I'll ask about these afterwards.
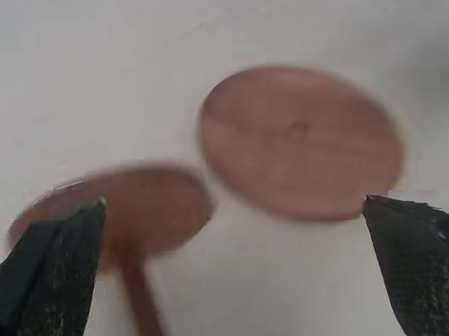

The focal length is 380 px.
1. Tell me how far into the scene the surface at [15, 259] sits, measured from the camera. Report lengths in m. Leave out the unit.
0.065
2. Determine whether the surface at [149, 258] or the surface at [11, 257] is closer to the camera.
surface at [11, 257]
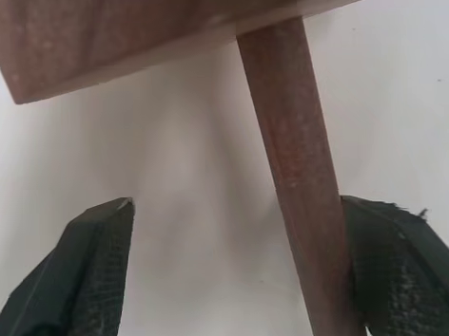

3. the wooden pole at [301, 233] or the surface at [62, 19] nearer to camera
surface at [62, 19]
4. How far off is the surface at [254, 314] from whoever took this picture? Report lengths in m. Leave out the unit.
0.127
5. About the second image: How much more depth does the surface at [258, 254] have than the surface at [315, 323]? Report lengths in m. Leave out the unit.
0.036
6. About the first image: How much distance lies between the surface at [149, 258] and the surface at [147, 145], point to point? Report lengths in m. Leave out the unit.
0.086
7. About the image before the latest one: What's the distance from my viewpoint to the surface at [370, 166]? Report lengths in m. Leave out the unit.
0.258
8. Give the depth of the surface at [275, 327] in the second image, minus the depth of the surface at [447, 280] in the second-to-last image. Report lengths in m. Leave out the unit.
0.060
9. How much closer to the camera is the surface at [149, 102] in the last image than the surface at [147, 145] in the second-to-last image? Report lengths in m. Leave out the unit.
0.146
